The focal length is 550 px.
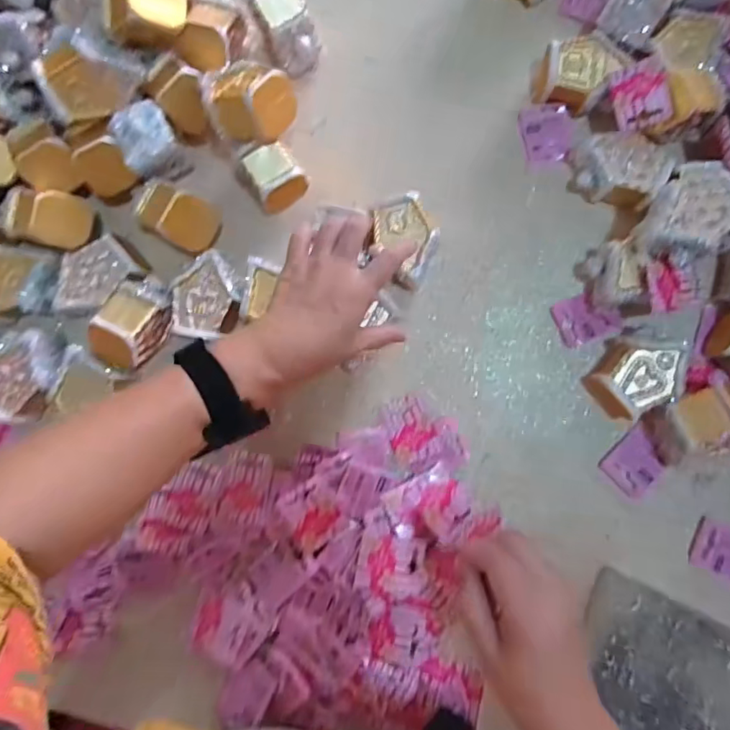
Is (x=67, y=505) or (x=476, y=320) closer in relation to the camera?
(x=67, y=505)

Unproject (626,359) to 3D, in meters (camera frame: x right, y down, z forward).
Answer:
(0.236, -0.007, 0.477)

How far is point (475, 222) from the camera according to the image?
0.529 metres

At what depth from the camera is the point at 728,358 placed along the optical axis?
0.480 metres

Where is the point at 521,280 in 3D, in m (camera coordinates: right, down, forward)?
(0.156, -0.085, 0.525)

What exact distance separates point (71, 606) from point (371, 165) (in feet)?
1.697

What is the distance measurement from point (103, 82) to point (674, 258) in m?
0.523

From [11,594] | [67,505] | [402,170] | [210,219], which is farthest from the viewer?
[402,170]

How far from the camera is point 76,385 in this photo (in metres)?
0.523

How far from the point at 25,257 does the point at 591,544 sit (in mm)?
593

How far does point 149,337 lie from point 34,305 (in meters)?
0.117

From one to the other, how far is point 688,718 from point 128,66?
0.764 m

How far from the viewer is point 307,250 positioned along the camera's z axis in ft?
1.410

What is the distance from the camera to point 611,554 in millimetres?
519

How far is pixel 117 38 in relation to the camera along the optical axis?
0.486m

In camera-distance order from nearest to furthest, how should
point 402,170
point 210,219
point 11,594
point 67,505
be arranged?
point 11,594, point 67,505, point 210,219, point 402,170

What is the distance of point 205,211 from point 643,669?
57.1 centimetres

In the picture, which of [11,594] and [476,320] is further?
[476,320]

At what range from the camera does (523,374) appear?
0.525 meters

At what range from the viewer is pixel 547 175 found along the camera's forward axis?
51.8 centimetres

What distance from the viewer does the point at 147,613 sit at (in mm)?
557

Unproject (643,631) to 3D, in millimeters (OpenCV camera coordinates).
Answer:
(256, 239, 512)
